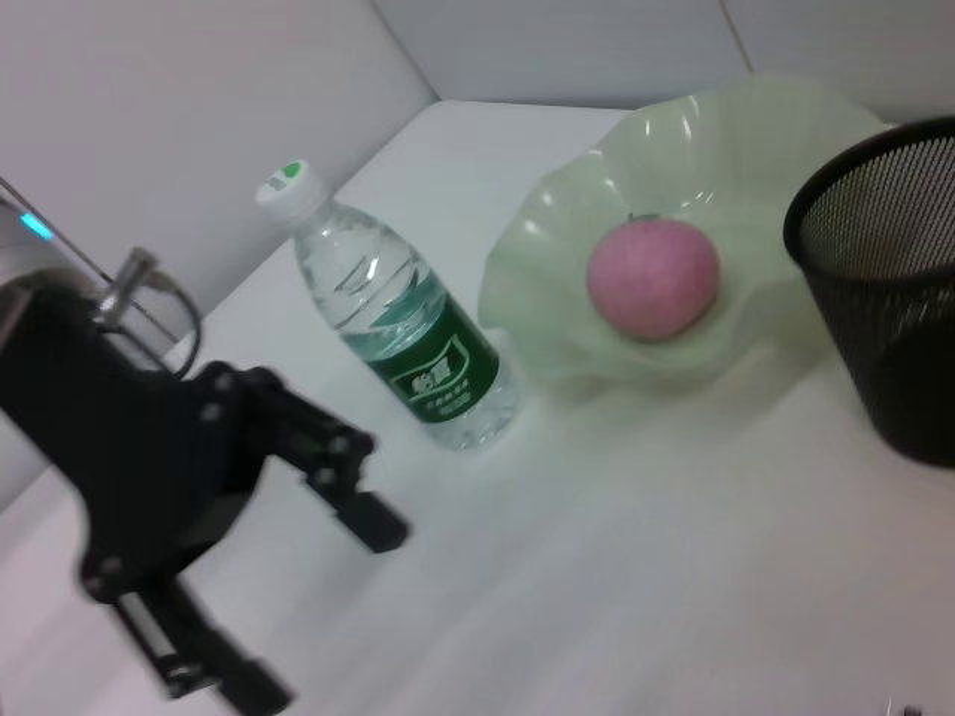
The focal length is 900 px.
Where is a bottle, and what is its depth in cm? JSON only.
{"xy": [391, 322], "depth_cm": 44.5}
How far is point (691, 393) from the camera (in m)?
0.442
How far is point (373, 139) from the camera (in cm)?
91.2
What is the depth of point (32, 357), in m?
0.319
